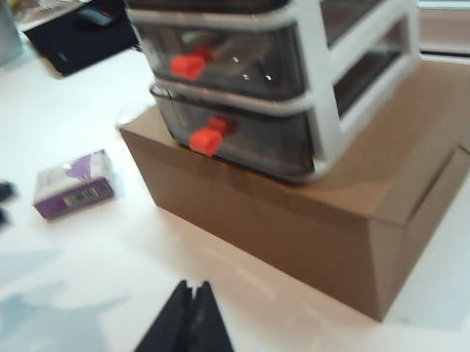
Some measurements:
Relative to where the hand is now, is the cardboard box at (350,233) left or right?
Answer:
Right
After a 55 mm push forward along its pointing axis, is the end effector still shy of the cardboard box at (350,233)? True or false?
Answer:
True
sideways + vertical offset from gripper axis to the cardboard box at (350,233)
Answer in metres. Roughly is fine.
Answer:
Right by 0.07 m and down by 0.10 m
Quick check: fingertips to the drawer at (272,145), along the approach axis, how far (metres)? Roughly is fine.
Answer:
0.16 m
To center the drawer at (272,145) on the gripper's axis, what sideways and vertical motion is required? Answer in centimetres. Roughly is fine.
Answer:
Right by 3 cm and down by 7 cm
